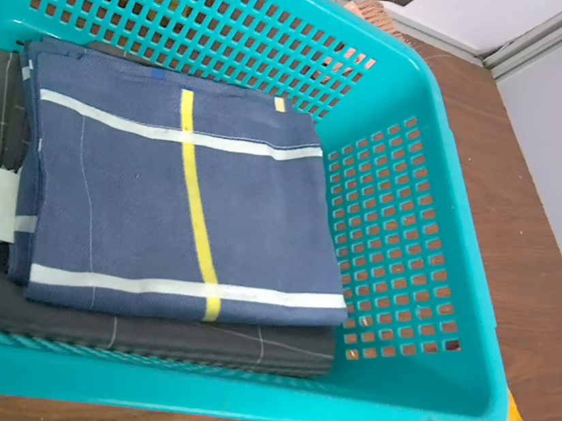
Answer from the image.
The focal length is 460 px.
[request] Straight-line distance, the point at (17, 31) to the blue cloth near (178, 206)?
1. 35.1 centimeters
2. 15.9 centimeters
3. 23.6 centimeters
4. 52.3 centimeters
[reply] 2.
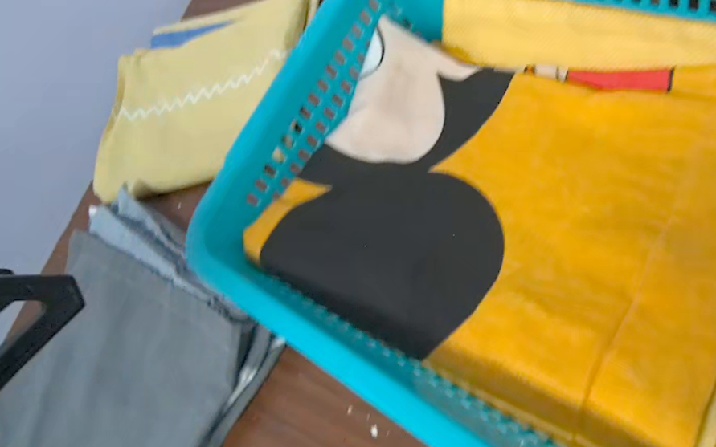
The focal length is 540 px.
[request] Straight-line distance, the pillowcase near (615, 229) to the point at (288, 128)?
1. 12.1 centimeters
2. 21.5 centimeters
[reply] 2.
